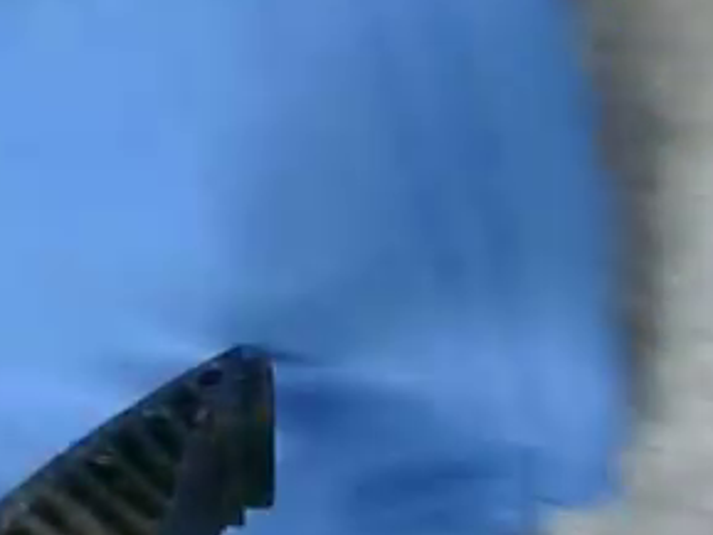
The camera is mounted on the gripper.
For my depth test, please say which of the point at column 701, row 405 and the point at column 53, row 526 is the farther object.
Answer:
the point at column 701, row 405
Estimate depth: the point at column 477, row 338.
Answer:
about 15 centimetres
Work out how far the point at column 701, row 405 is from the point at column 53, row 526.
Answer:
about 9 centimetres
